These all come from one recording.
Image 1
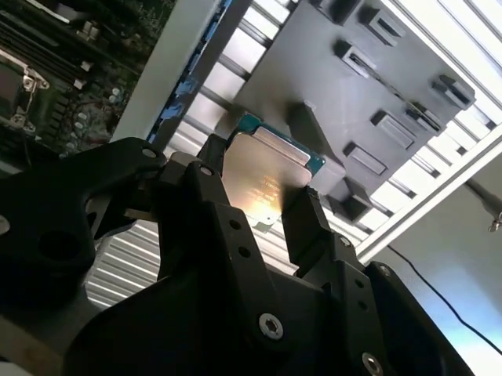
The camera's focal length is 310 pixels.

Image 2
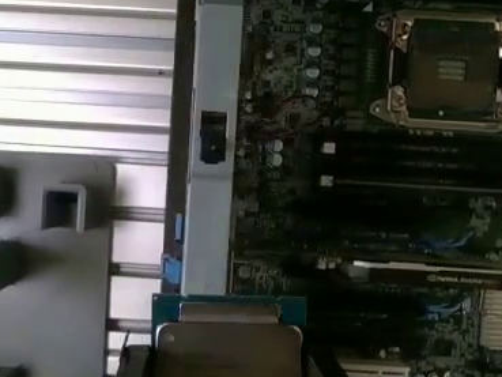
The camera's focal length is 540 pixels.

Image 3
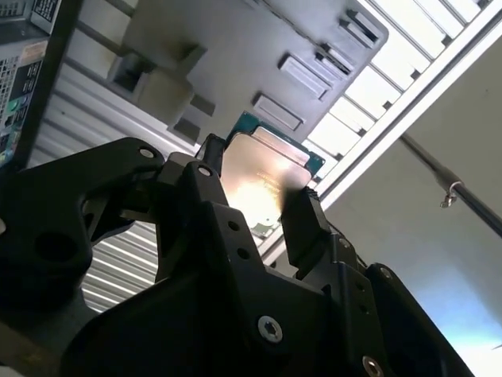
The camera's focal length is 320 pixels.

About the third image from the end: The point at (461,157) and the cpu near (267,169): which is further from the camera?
the point at (461,157)

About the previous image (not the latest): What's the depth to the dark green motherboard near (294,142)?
approximately 0.359 m

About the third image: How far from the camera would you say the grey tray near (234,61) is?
approximately 0.321 m

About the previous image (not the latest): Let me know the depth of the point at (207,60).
approximately 0.202 m

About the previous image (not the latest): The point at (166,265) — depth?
approximately 0.237 m

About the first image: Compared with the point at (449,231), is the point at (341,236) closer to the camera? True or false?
true

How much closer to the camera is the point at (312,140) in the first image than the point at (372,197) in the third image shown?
1.171 m

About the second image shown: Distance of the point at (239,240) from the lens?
approximately 0.357 m

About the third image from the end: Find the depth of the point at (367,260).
approximately 0.491 m

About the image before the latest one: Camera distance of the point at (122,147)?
approximately 0.368 m

